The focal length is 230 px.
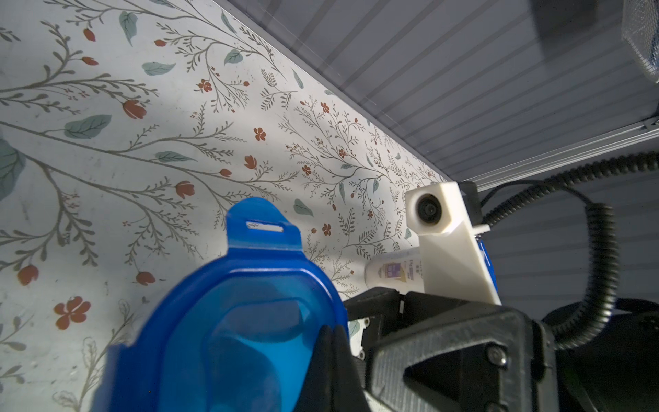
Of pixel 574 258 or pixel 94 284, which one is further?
pixel 574 258

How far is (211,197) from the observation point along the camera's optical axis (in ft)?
0.730

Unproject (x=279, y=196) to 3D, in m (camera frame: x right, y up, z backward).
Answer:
(-0.058, 0.011, -0.276)

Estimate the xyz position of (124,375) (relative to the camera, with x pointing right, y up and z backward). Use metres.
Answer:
(-0.054, -0.042, -0.061)

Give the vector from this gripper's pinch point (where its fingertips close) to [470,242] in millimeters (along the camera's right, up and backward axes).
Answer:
(83, 30, -40)

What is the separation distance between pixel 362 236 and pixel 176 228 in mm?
249

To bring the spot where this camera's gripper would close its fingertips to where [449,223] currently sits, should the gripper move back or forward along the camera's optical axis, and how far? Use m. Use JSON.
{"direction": "forward", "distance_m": 0.042}

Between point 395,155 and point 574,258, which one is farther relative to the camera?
point 574,258

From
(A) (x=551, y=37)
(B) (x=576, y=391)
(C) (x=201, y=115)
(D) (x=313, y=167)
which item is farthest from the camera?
(A) (x=551, y=37)

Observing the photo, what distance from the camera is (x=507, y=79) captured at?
43.5cm

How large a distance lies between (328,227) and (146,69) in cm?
24.5

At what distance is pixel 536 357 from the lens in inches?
3.89

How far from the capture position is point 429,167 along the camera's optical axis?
624mm

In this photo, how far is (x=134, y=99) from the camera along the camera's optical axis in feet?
0.654

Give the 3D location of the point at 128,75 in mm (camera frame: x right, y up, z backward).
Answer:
(-174, 106, -200)

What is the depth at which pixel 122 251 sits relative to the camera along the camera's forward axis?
0.170 meters

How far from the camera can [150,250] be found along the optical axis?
18.1 cm

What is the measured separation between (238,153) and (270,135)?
5.3cm

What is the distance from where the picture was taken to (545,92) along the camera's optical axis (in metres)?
0.458

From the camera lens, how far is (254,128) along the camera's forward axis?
27.5cm

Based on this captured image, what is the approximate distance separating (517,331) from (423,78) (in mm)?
443

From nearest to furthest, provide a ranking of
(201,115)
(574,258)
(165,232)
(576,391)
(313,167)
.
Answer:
(576,391), (165,232), (201,115), (313,167), (574,258)

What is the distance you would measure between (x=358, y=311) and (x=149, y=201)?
7.19 inches

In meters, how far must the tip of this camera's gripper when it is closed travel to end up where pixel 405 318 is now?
0.082

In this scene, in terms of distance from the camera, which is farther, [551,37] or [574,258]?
[574,258]

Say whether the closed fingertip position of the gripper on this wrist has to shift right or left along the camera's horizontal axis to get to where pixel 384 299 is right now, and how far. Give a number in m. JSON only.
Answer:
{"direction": "right", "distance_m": 0.038}

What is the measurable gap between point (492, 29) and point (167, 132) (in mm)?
467
